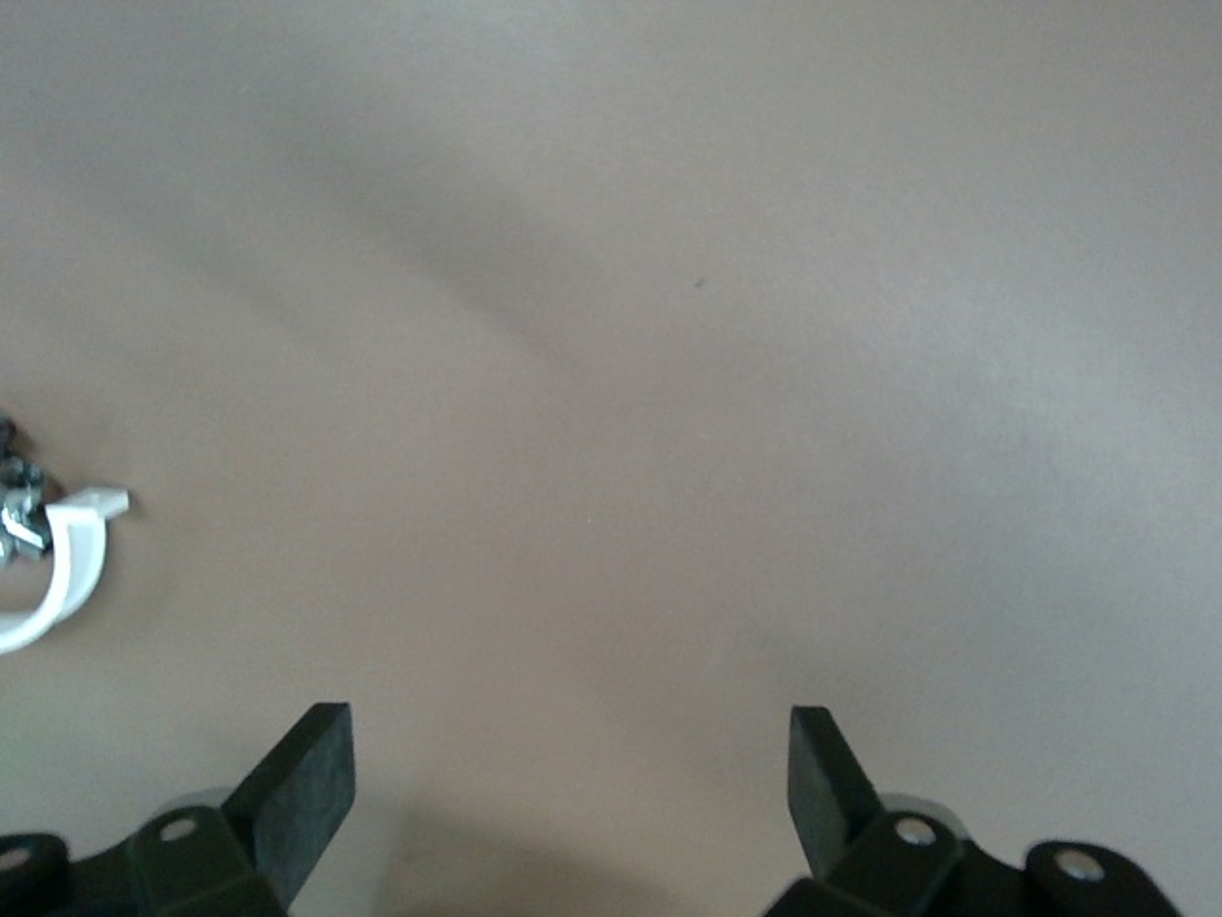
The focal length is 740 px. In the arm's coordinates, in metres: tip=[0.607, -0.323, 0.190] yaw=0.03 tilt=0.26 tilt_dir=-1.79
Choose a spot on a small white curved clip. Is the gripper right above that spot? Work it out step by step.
Small white curved clip: at (56, 575)
Going straight down, the gripper lands at: (621, 459)
Error right in the image ≈ -0.285 m
Error up in the image ≈ -0.055 m
Image right, in the arm's axes = (cos(yaw), sin(yaw)) = (cos(0.03), sin(0.03)) = (1.000, 0.030)
Image up, in the arm's axes = (-sin(yaw), cos(yaw)) = (-0.030, 1.000)
Move = error right × image right + error up × image up = -0.285 × (1.000, 0.030) + (-0.055) × (-0.030, 1.000) = (-0.283, -0.064) m
Goal = tip + move = (0.607, -0.323) + (-0.283, -0.064) = (0.324, -0.387) m
Length of the move = √((-0.283)² + (-0.064)²) = 0.290 m
Lined up (within 0.02 m)? 0.290 ≥ 0.02, so no
